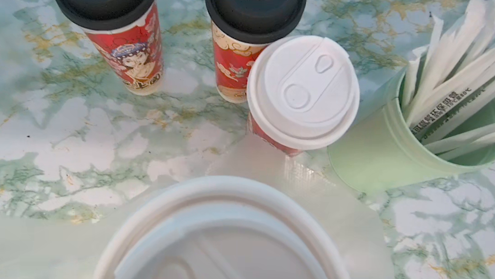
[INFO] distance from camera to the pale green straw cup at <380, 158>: 31 centimetres
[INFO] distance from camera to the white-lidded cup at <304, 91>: 24 centimetres
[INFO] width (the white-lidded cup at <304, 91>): 9 centimetres
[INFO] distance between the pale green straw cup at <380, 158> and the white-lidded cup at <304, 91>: 13 centimetres
